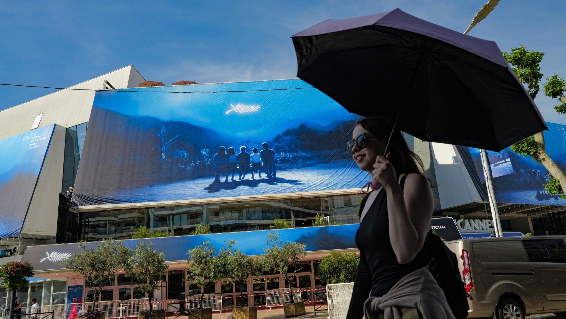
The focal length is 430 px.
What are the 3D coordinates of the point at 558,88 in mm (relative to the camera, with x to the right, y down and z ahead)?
(8906, -2294, 13797)

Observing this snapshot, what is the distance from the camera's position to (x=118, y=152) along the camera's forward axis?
32156 mm

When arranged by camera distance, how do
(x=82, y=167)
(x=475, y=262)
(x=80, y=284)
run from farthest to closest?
(x=82, y=167) → (x=80, y=284) → (x=475, y=262)

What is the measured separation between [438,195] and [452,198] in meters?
1.49

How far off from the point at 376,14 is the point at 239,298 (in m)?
26.6

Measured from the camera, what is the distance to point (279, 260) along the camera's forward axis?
2088 centimetres

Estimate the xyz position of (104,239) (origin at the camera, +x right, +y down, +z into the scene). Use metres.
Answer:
(-11.06, 4.92, 26.41)

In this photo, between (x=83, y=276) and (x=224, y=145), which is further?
(x=224, y=145)

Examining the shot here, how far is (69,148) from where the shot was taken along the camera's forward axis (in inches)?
1423

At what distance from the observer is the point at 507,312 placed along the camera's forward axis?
7.74m

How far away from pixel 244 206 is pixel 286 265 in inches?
383

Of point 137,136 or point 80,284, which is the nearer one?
point 80,284

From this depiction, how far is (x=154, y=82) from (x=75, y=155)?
9.09 m

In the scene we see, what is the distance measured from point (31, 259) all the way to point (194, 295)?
9639 mm

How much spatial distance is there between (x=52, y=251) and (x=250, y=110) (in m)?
16.5

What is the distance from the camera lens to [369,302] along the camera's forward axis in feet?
6.18

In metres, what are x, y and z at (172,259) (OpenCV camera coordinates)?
(-6.32, 5.71, 24.48)

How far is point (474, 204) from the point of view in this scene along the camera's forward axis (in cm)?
3284

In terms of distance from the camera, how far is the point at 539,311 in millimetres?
7855

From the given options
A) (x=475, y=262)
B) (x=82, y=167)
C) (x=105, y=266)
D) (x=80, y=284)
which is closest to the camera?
(x=475, y=262)

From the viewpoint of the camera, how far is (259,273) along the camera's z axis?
2069 cm

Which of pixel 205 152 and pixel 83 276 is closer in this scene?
pixel 83 276

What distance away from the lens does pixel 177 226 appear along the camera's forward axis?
2981 centimetres
